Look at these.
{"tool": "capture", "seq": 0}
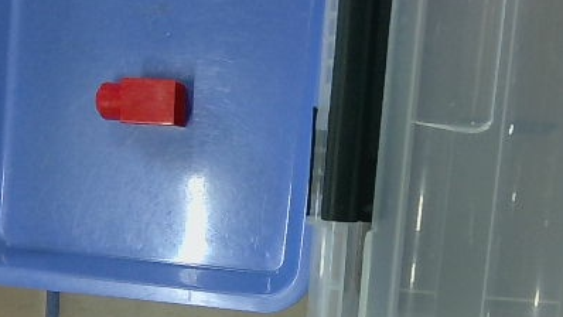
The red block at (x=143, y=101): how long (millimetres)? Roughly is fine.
Roughly 63 millimetres
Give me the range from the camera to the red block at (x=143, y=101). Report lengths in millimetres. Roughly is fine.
Roughly 457 millimetres
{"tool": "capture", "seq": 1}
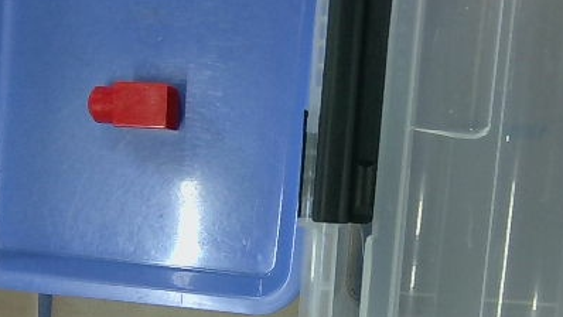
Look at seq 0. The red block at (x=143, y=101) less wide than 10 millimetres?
No
